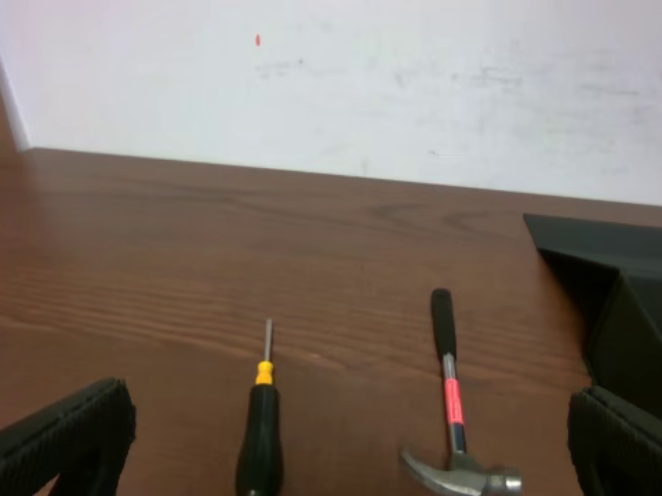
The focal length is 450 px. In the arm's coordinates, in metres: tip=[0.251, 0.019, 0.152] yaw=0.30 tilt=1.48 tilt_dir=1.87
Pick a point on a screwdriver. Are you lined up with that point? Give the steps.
Screwdriver: at (259, 434)
Spot straight below the gripper: below the image
Gap right in the image: about -0.046 m
Gap up in the image: about 0.100 m
Image right, in the arm's axes = (cos(yaw), sin(yaw)) = (cos(0.30), sin(0.30)) = (0.955, 0.296)
Image up, in the arm's axes = (-sin(yaw), cos(yaw)) = (-0.296, 0.955)
Move = gap right * image right + gap up * image up = -0.046 * (0.955, 0.296) + 0.100 * (-0.296, 0.955) = (-0.074, 0.082) m
New position = tip + move = (0.251, 0.019) + (-0.074, 0.082) = (0.177, 0.101) m
Length of the move = sqrt((-0.074)^2 + 0.082^2) = 0.110 m
Lined up (within 0.02 m)? 0.110 >= 0.02, so no
